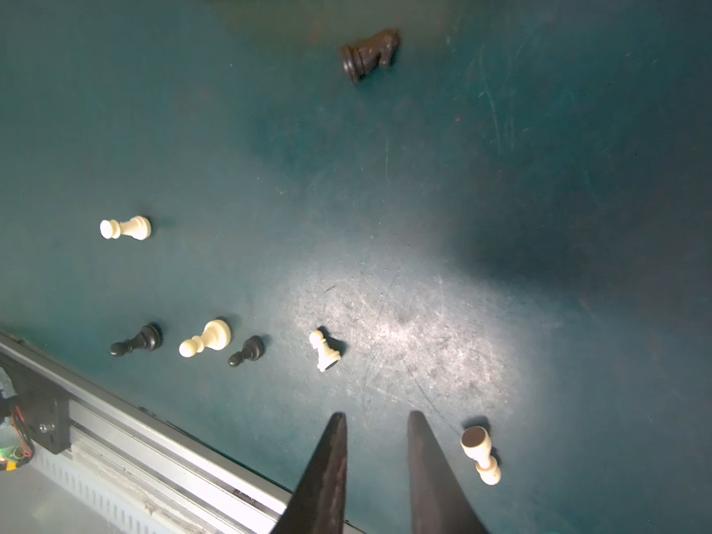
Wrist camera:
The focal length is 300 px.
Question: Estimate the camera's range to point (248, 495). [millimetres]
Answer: It's roughly 252 mm from the lens.

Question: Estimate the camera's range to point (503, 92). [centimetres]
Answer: Its depth is about 15 cm.

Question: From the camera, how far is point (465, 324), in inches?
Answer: 7 in or so.

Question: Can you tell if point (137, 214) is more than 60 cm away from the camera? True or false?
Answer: False.

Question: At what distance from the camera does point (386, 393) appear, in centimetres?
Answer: Estimated at 20 cm.

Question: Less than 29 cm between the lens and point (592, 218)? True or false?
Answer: True.

